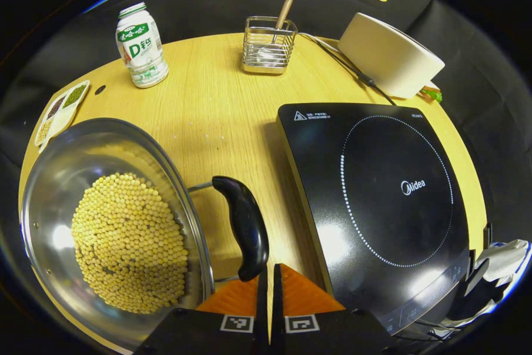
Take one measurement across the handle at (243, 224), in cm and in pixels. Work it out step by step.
Actual size ≈ 2.2 cm
Opposite edges: (231, 228), (262, 219)
Size in pixels = √((262 - 231)² + (228 - 219)²) = 32 px
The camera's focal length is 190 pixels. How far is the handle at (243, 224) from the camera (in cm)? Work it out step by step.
Depth = focal length × actual size / size in pixels = 190 × 2.2 / 32 = 13.1 cm
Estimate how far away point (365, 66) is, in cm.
28.2
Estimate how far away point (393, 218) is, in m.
0.15
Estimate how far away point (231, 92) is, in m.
0.25
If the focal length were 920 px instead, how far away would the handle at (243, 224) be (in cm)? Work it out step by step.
Depth = focal length × actual size / size in pixels = 920 × 2.2 / 32 = 63.3 cm
